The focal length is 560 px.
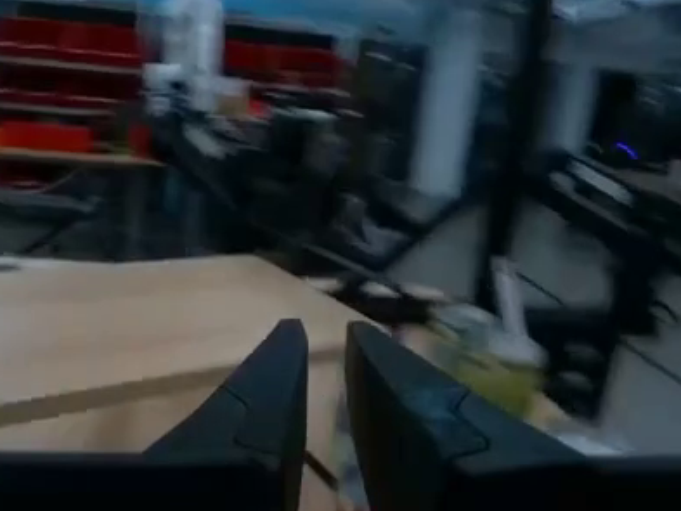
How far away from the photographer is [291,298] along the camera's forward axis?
1.389 feet

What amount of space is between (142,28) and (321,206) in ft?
12.390

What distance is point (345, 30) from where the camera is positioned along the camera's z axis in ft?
15.675

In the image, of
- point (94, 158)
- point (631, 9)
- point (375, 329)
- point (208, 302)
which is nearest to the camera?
point (375, 329)

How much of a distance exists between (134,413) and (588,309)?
30.45 inches

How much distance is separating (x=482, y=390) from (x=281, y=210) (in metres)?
0.302

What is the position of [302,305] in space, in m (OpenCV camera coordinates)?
(-0.029, 0.037, 0.409)

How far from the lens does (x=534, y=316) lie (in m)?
0.867

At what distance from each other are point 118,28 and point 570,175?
373.8 cm

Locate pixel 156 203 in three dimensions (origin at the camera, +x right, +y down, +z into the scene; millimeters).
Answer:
(-1197, -338, 3549)

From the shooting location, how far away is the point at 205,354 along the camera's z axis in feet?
1.026

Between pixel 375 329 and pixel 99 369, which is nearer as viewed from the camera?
pixel 375 329

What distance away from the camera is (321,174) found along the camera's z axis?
630 millimetres

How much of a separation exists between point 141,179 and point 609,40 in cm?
357.8

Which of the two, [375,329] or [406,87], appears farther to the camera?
[406,87]

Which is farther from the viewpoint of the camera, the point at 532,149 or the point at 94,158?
the point at 94,158

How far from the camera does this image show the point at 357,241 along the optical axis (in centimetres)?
67.3

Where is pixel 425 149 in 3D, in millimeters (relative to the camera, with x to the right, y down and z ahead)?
(745, -947, 5126)

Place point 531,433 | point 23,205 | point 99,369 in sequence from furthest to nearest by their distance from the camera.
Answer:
point 23,205 > point 99,369 > point 531,433

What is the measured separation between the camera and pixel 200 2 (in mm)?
2553

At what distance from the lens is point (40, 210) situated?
3.674 metres

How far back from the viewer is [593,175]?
85.8 cm

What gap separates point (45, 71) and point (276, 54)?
5.359 ft
